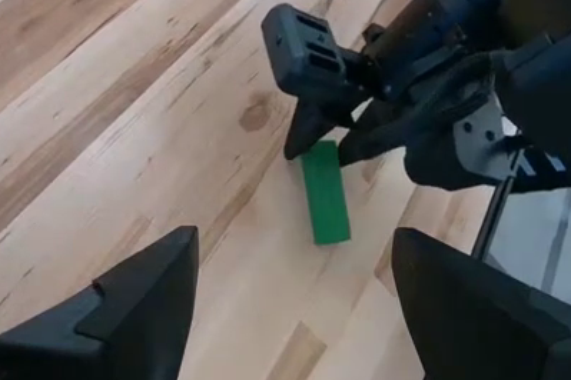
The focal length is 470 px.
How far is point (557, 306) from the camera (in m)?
0.070
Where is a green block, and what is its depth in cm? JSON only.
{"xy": [327, 203], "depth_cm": 33.9}
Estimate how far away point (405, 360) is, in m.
0.371
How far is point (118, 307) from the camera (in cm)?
6.6
